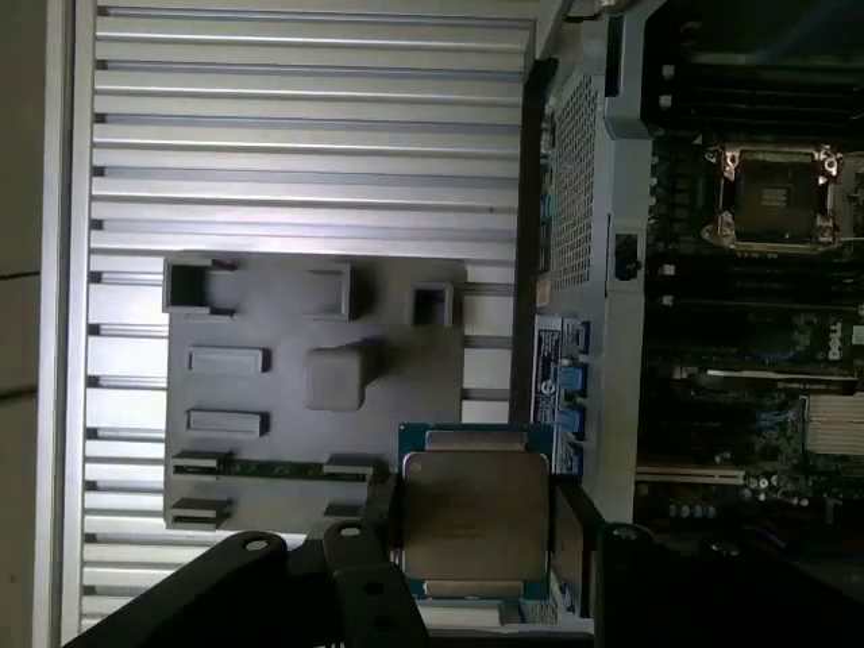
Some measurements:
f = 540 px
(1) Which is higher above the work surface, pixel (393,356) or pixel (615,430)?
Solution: pixel (615,430)
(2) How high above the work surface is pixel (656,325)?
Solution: 1.6 centimetres
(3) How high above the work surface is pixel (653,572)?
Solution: 29.3 centimetres
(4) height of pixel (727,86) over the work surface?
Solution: 1.7 centimetres
